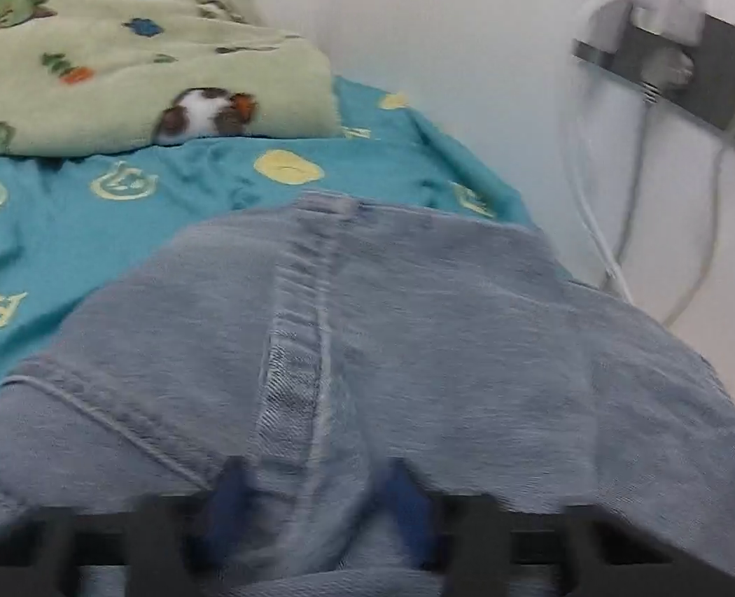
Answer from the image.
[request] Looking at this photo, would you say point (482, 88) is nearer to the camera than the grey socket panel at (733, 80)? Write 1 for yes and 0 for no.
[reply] 0
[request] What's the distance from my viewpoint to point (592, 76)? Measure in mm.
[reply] The camera is 421 mm from point (592, 76).
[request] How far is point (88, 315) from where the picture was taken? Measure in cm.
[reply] Depth: 14.9 cm.
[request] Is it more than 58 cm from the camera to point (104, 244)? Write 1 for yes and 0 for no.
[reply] 0
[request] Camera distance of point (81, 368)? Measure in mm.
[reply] Approximately 127 mm.
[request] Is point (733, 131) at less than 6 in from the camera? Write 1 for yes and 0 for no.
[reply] 0
